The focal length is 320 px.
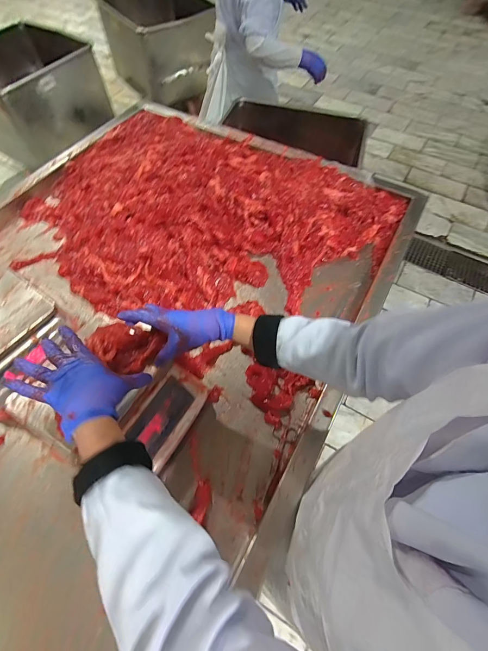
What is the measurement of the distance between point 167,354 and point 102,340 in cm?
10.7

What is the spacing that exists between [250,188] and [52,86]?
5.545 ft

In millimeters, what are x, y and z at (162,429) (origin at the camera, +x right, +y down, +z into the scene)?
(-141, 179, 545)

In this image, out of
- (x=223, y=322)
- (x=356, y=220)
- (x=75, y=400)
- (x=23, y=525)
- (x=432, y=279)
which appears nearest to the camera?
(x=75, y=400)

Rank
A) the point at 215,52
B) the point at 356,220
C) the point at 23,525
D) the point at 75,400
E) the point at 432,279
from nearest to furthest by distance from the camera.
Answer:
the point at 75,400, the point at 23,525, the point at 356,220, the point at 215,52, the point at 432,279

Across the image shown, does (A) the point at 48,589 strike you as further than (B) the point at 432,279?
No

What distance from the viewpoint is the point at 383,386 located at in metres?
0.37

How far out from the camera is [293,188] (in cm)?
87.9

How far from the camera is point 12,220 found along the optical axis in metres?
0.92

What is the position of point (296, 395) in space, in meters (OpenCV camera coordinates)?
(0.107, 0.142, 0.638)

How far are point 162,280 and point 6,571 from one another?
58.1cm

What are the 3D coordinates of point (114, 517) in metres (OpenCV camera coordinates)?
(-0.116, 0.173, 0.285)

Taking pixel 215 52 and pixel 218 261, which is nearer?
pixel 218 261

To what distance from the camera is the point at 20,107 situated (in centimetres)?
170.8

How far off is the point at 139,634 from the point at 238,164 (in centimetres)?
93.1

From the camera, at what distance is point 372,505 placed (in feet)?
0.68

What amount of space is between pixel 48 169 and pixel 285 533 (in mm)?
1159

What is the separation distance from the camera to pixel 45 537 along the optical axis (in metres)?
0.52

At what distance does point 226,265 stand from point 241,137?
0.51 metres

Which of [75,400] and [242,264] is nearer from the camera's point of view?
[75,400]

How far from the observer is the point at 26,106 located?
1727mm

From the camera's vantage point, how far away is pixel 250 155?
934mm

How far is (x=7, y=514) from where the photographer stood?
1.746 ft
